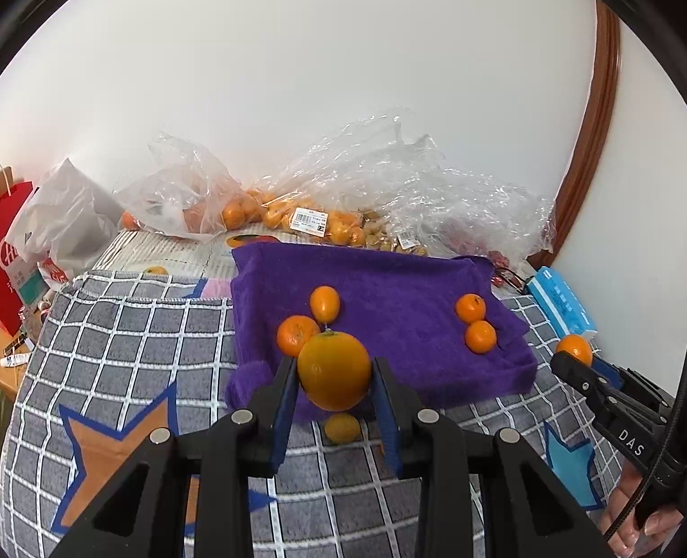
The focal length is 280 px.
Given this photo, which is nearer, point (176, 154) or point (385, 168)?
point (176, 154)

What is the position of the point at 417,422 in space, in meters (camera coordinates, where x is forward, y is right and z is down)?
(0.072, 0.022, 0.042)

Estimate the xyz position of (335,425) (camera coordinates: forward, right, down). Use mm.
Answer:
(191, -5, 112)

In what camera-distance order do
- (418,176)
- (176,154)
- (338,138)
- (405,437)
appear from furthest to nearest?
(418,176) → (338,138) → (176,154) → (405,437)

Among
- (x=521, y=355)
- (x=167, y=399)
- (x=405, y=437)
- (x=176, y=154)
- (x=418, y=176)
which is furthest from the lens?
(x=418, y=176)

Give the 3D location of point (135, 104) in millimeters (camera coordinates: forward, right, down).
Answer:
(314, -368, -325)

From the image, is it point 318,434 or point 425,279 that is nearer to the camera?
point 318,434

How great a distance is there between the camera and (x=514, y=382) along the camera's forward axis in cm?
25.7

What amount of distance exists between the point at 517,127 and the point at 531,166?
0.356ft

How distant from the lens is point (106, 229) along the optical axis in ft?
1.26

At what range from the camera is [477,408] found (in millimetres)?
249

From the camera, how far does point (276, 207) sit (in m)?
0.43

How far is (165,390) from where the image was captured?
0.19 metres

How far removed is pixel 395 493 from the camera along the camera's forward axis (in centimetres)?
16.6

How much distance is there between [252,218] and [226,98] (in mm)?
222

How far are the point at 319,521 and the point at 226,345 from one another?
6.91 inches

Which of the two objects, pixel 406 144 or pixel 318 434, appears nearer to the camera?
pixel 318 434

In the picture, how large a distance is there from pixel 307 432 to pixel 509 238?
0.54 m

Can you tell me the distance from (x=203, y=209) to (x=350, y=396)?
1.097 feet

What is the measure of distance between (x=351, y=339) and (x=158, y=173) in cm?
29.1

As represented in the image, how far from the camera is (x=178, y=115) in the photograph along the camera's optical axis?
0.36m

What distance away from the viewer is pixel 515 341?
0.31m

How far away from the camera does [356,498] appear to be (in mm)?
158
